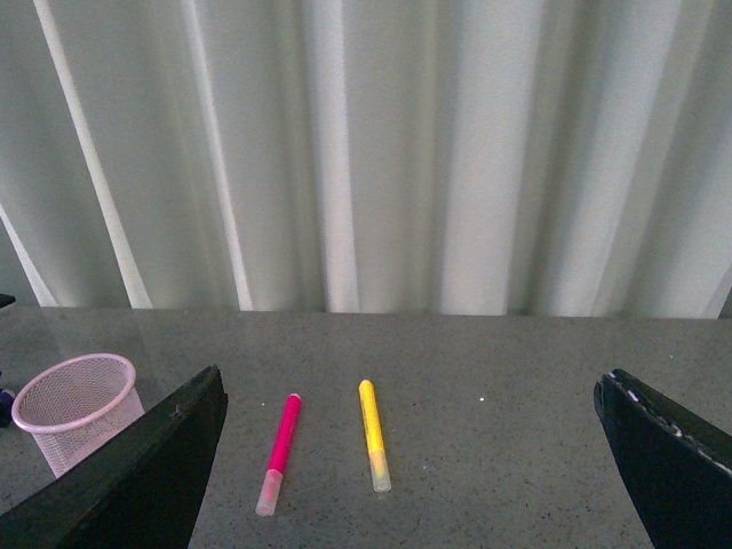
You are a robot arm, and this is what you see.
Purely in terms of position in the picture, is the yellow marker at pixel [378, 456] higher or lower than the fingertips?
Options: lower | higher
lower
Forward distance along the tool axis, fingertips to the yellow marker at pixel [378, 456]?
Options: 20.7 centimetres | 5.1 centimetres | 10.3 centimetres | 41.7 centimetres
20.7 centimetres
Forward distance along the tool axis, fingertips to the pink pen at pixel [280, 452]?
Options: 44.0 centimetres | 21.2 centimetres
21.2 centimetres
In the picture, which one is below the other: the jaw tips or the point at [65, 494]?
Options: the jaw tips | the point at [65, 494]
the point at [65, 494]
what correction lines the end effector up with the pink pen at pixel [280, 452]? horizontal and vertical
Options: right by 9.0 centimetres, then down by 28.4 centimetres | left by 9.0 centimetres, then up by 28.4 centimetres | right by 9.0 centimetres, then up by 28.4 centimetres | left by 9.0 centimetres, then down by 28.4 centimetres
left by 9.0 centimetres, then down by 28.4 centimetres
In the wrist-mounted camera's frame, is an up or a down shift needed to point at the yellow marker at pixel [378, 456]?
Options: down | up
down
